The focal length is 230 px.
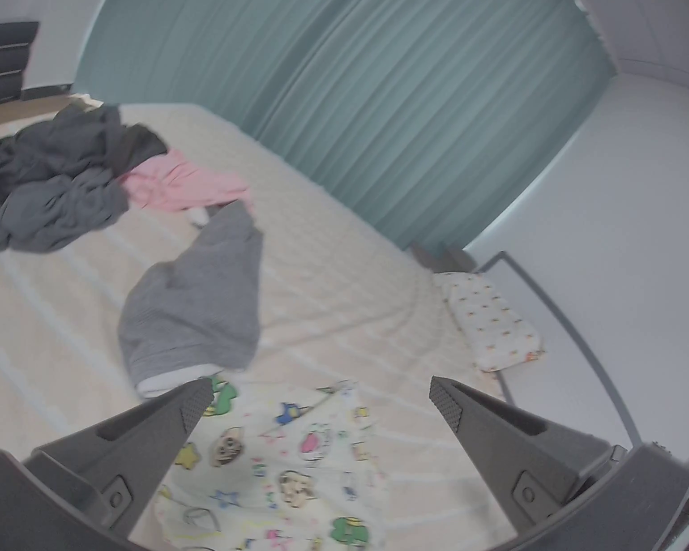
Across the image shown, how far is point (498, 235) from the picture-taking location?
156.2cm

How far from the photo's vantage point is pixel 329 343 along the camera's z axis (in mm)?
434

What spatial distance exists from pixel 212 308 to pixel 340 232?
0.699m

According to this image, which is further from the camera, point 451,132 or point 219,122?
point 451,132

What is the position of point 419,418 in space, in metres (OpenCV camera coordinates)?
(0.169, 0.313, 0.458)

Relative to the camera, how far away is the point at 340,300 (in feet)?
1.858

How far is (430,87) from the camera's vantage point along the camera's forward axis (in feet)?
3.587

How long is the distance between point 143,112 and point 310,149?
0.931 metres

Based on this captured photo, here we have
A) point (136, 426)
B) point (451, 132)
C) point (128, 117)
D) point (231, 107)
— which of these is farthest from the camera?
point (451, 132)

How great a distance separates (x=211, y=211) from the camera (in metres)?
0.398

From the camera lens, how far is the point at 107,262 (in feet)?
0.726

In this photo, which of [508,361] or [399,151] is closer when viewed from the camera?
[508,361]

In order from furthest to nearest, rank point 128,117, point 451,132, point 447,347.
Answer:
point 451,132, point 447,347, point 128,117

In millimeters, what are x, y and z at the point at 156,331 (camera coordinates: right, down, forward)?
(-181, 57, 181)

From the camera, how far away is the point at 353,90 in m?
1.089

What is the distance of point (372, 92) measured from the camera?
3.615 ft

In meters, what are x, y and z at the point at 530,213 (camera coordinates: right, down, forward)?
(1.364, -0.431, 1.415)

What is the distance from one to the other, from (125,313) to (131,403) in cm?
9.7

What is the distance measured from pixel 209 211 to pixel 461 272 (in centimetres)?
155.4

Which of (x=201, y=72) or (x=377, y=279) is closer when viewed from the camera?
(x=377, y=279)

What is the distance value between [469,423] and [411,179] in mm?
1578

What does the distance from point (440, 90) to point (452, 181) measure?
1.967 feet

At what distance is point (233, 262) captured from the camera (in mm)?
312
